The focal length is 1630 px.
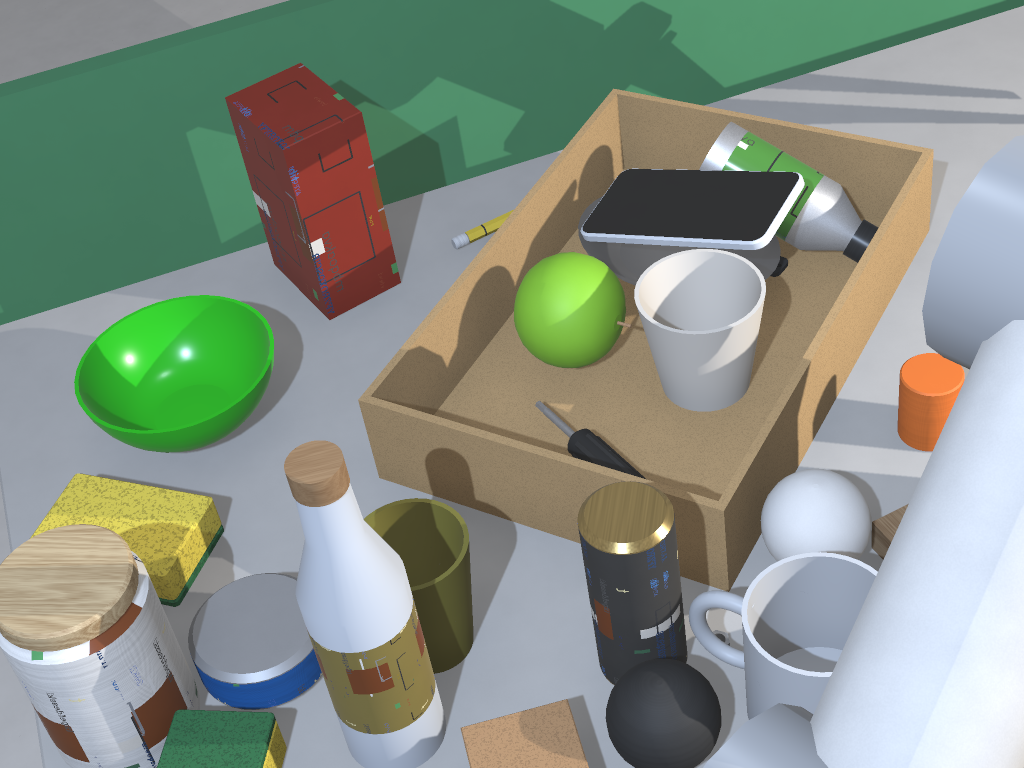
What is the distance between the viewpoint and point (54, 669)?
2.920 feet

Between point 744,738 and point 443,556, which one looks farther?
point 443,556

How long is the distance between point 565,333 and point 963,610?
57.3 cm

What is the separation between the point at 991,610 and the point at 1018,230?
14.4 centimetres

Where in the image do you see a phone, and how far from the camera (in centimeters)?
(694, 208), 116.4 centimeters

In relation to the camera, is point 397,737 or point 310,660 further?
point 310,660

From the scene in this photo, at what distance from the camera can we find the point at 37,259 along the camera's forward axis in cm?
135.7

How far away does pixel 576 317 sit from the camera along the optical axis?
111.8 cm

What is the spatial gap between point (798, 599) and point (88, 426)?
0.55 m

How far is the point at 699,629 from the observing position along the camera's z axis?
0.94 meters

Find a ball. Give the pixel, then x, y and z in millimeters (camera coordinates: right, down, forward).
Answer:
(815, 516), at (180, 78, 968)

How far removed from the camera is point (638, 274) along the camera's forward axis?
3.950 feet

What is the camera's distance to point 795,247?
124.0 cm

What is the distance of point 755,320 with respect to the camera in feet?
3.53

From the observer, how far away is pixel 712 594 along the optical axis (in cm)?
91.8

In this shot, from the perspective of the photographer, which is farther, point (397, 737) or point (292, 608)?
point (292, 608)

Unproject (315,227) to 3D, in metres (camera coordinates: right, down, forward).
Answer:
(-0.144, -0.115, 1.197)

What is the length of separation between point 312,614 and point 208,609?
17.4 centimetres

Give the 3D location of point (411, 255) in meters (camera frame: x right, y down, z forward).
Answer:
(-0.080, -0.102, 1.299)
